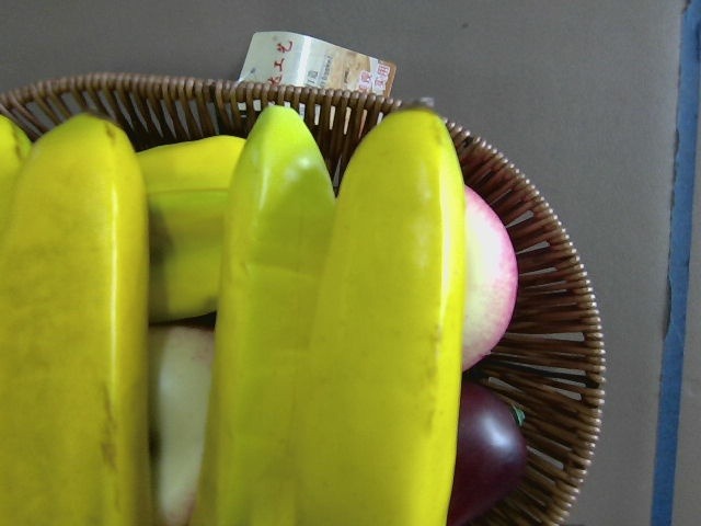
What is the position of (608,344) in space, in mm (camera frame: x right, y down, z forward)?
(124, 40, 244)

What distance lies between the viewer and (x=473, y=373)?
0.231 meters

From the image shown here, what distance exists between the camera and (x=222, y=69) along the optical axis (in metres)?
0.249

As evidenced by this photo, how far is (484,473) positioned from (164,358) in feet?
0.389

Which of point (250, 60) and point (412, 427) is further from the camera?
point (250, 60)

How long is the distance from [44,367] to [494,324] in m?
0.132

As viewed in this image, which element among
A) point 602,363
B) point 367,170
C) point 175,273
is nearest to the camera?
point 367,170

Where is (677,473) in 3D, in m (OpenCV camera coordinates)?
(0.157, 0.102, 0.243)

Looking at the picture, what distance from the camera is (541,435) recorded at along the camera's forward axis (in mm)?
213

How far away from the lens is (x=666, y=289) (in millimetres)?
243

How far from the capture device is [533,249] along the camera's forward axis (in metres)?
0.212

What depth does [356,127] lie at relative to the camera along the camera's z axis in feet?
0.688

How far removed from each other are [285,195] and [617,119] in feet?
0.601

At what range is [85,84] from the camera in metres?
0.205

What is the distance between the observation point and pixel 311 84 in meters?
0.237

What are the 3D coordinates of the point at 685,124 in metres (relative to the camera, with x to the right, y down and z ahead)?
(0.161, -0.066, 0.243)

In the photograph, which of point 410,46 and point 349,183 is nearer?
point 349,183

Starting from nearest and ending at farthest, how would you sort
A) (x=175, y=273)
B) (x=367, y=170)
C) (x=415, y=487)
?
(x=415, y=487)
(x=367, y=170)
(x=175, y=273)

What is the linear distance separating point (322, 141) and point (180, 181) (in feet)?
0.216

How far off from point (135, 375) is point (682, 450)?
0.821ft

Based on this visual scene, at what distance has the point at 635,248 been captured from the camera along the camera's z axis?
0.800ft

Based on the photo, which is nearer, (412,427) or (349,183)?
(412,427)

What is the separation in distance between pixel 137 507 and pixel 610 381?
213 millimetres
